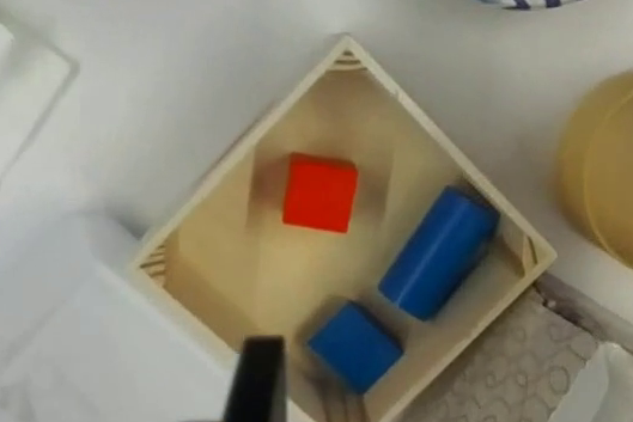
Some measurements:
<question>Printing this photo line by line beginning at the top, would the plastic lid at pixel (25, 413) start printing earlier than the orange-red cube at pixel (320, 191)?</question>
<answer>no</answer>
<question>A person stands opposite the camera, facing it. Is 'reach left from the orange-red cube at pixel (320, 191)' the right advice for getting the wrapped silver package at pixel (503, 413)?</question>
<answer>yes</answer>
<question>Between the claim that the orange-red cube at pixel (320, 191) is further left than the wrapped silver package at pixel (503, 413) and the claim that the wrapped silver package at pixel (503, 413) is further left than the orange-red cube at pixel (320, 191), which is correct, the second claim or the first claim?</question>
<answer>the first claim</answer>
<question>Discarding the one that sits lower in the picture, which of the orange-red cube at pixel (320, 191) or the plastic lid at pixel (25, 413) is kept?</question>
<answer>the orange-red cube</answer>
